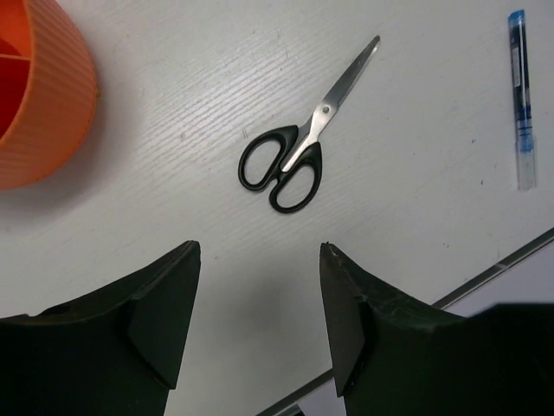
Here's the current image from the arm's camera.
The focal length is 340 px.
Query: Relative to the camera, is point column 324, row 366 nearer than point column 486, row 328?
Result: No.
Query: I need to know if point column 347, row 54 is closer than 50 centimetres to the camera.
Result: Yes.
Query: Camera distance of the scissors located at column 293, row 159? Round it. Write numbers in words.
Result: Twenty-six centimetres.
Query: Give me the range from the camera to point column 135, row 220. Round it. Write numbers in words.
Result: Twenty-six centimetres.
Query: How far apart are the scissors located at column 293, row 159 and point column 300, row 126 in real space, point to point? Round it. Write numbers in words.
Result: Three centimetres.
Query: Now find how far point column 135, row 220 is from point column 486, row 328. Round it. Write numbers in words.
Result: Twenty-six centimetres.
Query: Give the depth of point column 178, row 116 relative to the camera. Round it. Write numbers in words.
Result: Twenty-six centimetres.
